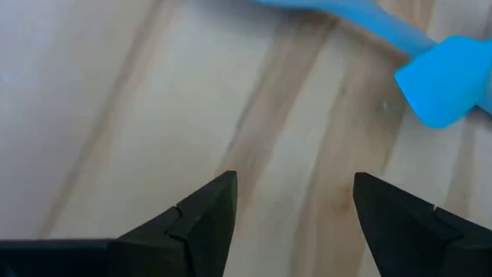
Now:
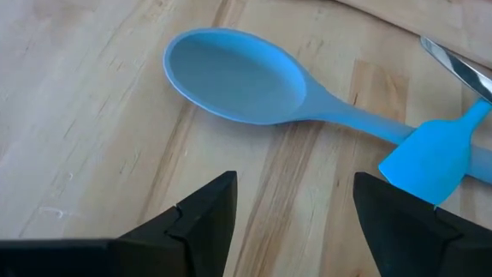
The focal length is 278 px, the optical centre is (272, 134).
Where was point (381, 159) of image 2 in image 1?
[394, 72]
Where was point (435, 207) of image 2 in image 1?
on the gripper
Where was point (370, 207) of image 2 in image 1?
on the gripper
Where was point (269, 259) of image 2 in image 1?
[258, 160]
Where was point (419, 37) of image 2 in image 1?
out of view
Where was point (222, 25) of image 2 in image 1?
out of view
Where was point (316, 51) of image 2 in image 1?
out of view
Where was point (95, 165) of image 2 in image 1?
[53, 22]
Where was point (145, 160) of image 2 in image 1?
[120, 28]
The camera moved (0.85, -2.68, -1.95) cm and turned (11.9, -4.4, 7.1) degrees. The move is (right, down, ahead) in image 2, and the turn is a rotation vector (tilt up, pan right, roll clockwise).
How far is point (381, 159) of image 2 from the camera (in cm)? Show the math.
Match in image 1: (394, 72)
Lens distortion: small
Corrected for the turn = (394, 72) rotated by (-11.9, 4.4, -7.1) degrees = (411, 114)
Parallax in y = 114 - 159 = -45 px
Pixels from centre = 114 - 134 = -20 px
Depth = (focal length * move down - pixels from centre * move ahead) / parallax = (278 * (-2.68) - (-20) * (-1.95)) / (-45) = (-745.04 - 39) / (-45) = -784.04 / (-45) = 17.4 cm
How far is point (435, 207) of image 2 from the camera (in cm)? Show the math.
Match in image 1: it moves with the camera, so can't triangulate
Depth: about 7.5 cm
